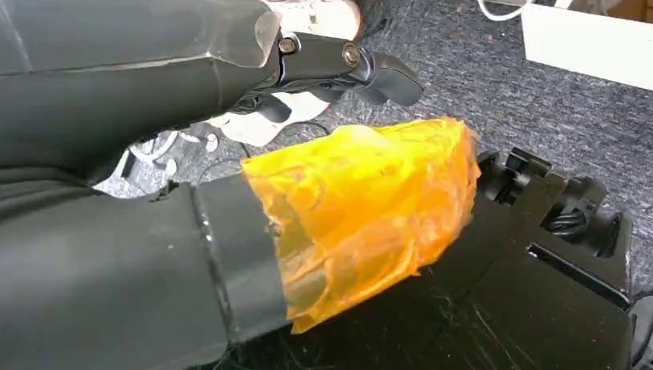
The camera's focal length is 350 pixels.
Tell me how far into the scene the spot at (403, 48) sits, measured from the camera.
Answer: Approx. 644 mm.
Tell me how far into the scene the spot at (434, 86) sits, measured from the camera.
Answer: Approx. 606 mm.
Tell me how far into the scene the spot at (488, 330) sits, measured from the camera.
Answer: Approx. 102 mm.
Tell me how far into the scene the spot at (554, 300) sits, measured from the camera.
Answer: Approx. 115 mm.
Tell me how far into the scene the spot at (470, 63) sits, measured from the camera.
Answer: Approx. 574 mm.
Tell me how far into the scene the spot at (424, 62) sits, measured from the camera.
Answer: Approx. 619 mm.
